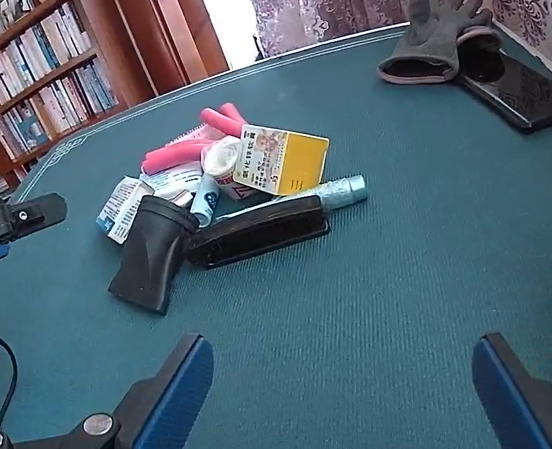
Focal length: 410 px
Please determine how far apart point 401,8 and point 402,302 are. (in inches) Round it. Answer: 21in or so.
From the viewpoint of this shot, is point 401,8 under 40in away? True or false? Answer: True.
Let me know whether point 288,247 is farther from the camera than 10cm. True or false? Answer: True.
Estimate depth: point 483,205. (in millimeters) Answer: It's roughly 241mm from the lens.
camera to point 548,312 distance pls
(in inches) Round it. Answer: It's roughly 7in from the lens.
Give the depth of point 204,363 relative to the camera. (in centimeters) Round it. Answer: Close to 11cm.
